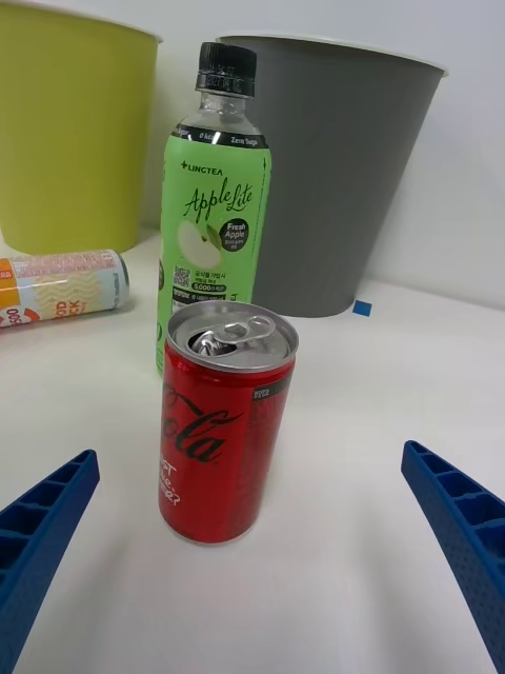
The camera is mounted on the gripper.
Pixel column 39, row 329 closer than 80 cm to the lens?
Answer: Yep
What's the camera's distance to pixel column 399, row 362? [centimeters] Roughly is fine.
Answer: 37 cm
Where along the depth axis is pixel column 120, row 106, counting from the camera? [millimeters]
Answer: 413 mm
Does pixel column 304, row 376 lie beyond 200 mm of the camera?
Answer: Yep
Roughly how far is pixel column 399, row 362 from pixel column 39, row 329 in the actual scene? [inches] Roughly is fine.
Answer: 12 in
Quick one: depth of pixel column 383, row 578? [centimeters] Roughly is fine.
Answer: 19 cm
